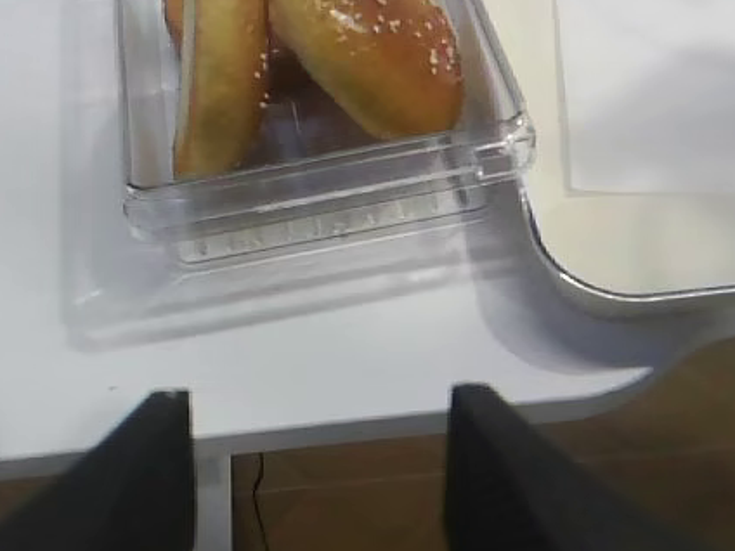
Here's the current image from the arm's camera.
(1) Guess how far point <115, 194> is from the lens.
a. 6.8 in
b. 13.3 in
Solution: b
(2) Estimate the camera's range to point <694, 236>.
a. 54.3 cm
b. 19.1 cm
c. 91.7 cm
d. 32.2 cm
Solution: d
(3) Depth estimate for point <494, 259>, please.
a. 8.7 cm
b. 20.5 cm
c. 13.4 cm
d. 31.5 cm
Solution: d
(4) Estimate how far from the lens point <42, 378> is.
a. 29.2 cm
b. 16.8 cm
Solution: a
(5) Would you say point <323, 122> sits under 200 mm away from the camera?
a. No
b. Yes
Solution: a
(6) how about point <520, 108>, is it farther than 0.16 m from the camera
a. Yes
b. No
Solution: a
